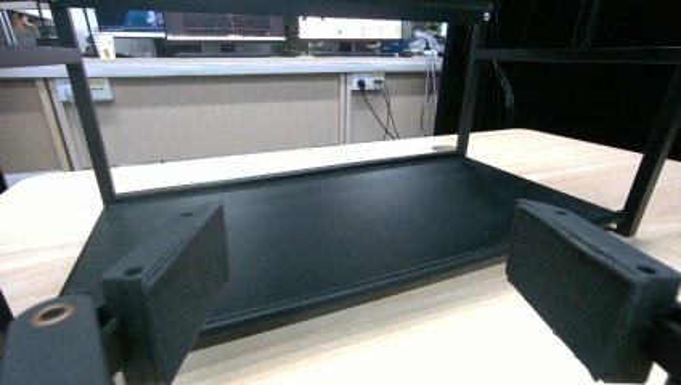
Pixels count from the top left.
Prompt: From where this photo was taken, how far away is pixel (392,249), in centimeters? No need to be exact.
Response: 19 centimeters.

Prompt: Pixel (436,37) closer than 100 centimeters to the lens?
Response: No.

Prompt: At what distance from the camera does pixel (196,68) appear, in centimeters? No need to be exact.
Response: 123 centimeters.

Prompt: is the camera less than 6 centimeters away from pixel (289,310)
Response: No.

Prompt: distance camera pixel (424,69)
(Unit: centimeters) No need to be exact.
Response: 156 centimeters.

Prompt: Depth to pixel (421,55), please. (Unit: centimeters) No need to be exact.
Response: 171 centimeters.

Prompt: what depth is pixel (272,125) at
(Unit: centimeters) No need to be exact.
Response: 142 centimeters.

